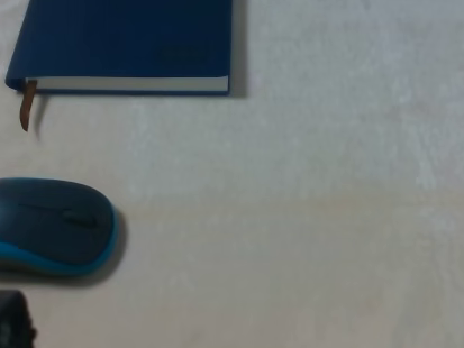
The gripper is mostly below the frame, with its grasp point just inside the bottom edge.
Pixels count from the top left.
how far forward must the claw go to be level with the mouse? 239 millimetres
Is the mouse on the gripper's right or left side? Left
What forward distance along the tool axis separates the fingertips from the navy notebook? 423 millimetres
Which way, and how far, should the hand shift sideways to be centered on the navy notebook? 109 millimetres to the left
